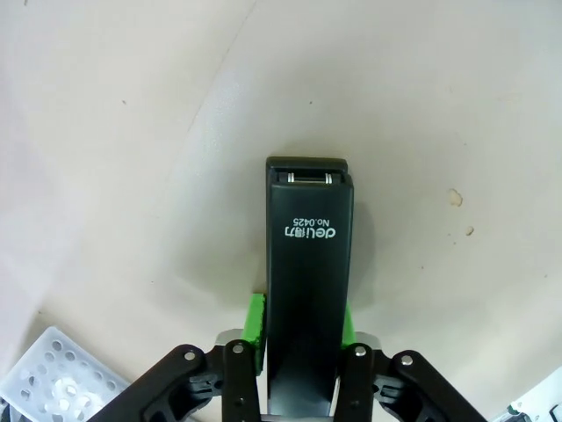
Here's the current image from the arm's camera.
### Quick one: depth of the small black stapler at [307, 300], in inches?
Roughly 4.1 inches.

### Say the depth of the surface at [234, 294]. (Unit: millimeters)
Roughly 159 millimeters.

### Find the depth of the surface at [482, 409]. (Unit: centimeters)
Roughly 22.7 centimeters.

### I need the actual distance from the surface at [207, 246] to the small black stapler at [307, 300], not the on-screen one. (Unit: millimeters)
Roughly 63 millimeters.

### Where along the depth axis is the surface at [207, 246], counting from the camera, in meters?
Roughly 0.148 meters.

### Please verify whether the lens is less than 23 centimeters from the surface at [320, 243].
Yep.

